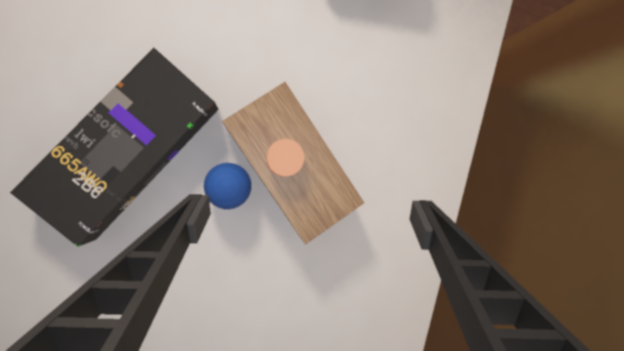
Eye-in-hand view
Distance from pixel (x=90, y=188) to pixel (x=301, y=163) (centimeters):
23.2
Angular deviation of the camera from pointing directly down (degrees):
9
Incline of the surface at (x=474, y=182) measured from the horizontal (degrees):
90
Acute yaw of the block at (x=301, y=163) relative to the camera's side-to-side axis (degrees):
56
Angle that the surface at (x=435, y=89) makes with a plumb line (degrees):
90
